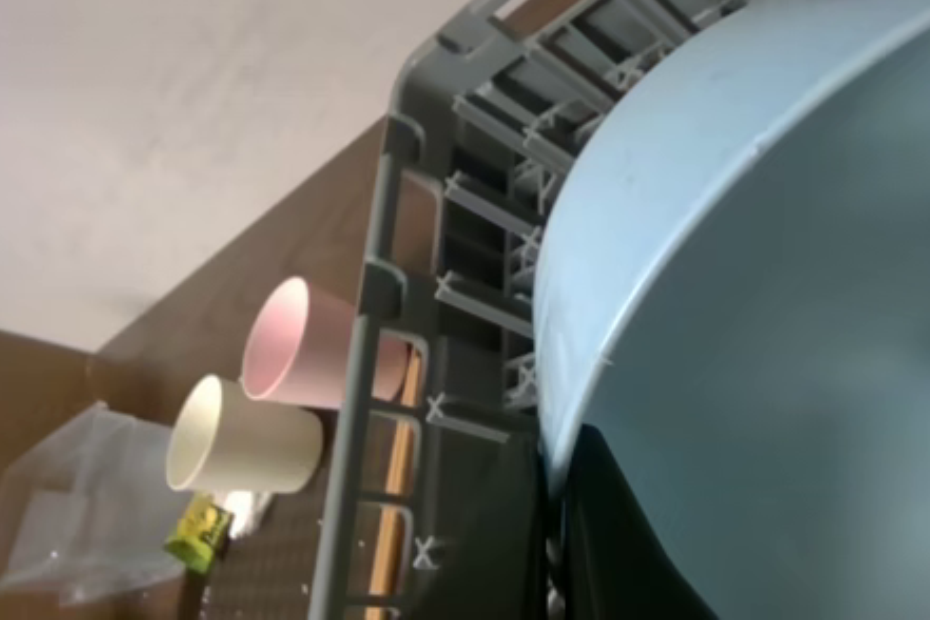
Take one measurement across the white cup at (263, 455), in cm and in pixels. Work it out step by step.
True span ≈ 10.4 cm
Endpoints: (175, 425), (313, 472)
Span in pixels = √((313 - 175)² + (472 - 425)²) = 146 px
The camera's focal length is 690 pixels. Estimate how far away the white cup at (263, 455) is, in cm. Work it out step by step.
Depth = focal length × true span / span in pixels = 690 × 10.4 / 146 = 49.2 cm
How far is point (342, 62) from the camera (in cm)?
59.9
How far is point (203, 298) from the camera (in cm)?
85.0
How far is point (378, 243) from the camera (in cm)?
34.5
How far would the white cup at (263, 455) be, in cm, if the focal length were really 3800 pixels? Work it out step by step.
Depth = focal length × true span / span in pixels = 3800 × 10.4 / 146 = 270.7 cm
